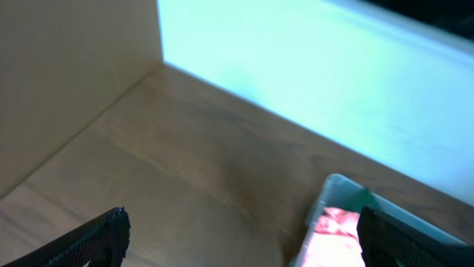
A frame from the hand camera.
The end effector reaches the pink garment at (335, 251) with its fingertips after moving 181 millimetres right, 316 millimetres down and 230 millimetres forward.
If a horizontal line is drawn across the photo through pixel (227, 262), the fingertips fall above it.
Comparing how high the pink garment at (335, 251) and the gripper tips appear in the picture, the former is lower.
